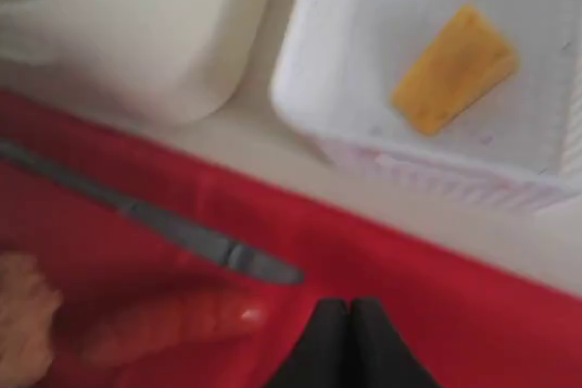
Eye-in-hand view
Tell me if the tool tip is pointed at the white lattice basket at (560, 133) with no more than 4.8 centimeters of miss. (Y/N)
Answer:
N
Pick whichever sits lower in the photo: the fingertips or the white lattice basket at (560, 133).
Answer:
the fingertips
